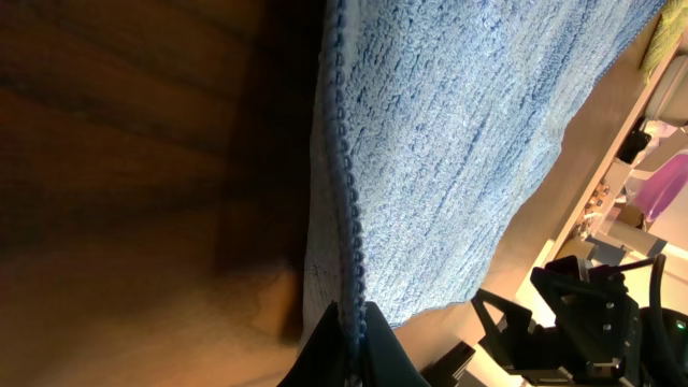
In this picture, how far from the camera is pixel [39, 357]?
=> 6 cm
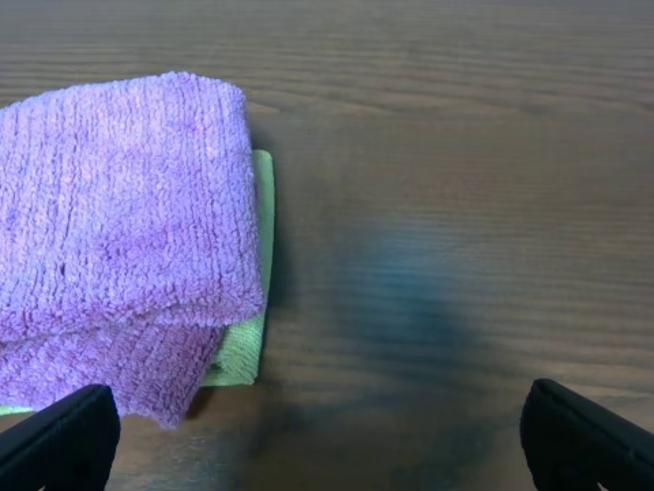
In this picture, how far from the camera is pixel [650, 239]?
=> 24 cm
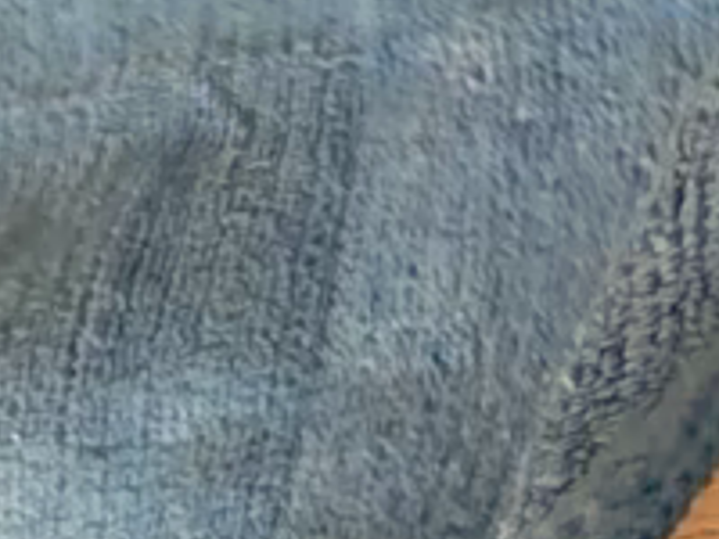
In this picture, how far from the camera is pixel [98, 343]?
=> 23 cm
